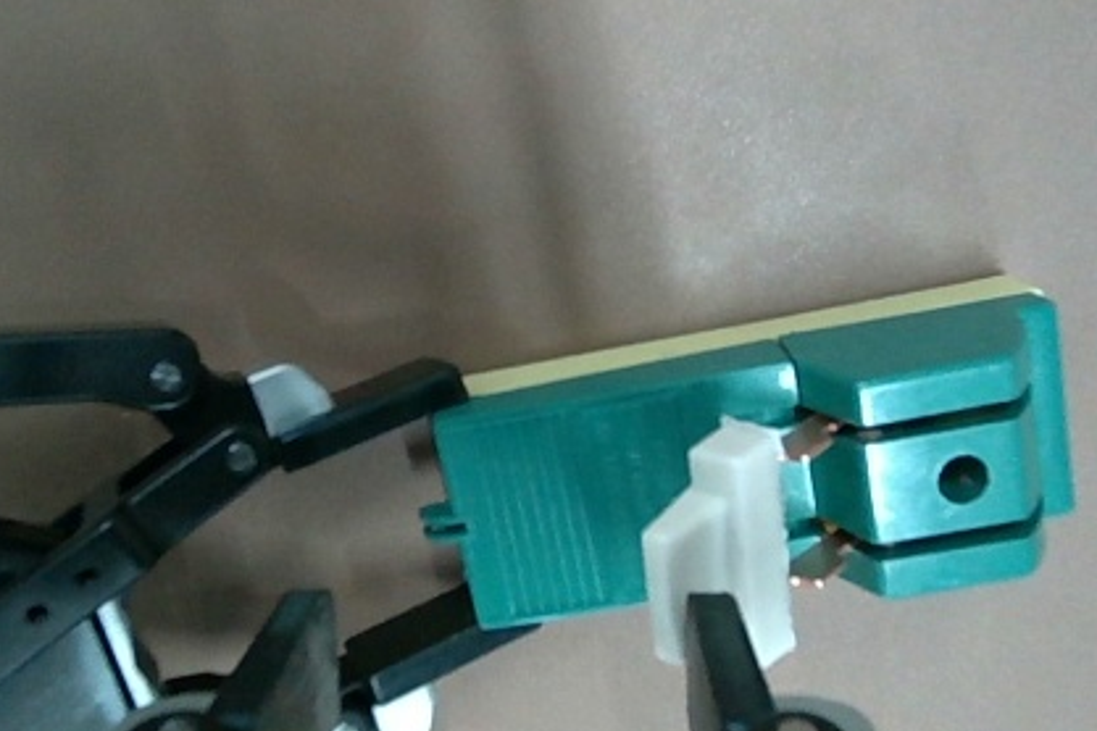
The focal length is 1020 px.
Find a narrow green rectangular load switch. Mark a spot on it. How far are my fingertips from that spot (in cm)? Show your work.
Where the fingertips would meet: at (497, 661), depth ≈ 16.4 cm
Narrow green rectangular load switch: at (929, 403), depth ≈ 17.1 cm
Ahead = object depth − fingertip depth = 17.1 − 16.4 = 0.7 cm
Right of the fingertips ≈ 7.2 cm
Down from the fingertips ≈ -4.1 cm
Total distance = √(ahead² + right² + down²) = √(0.7² + 7.2² + (-4.1)²) = 8.3 cm
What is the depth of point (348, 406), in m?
0.19
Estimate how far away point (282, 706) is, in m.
0.13
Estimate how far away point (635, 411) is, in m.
0.19
